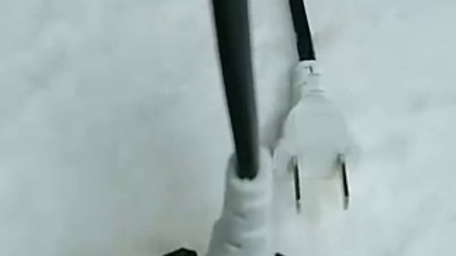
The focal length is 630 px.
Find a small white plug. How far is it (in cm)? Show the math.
Location: (315, 145)
Edge pixels: (282, 135), (351, 135)
Apparent size = 351 - 282 = 69 px
Real size ≈ 1.9 cm
Depth = focal length × real size / apparent size = 630 × 1.9 / 69 = 17.3 cm
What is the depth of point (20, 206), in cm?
17.4
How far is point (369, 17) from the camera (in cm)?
21.5
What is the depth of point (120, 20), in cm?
21.2
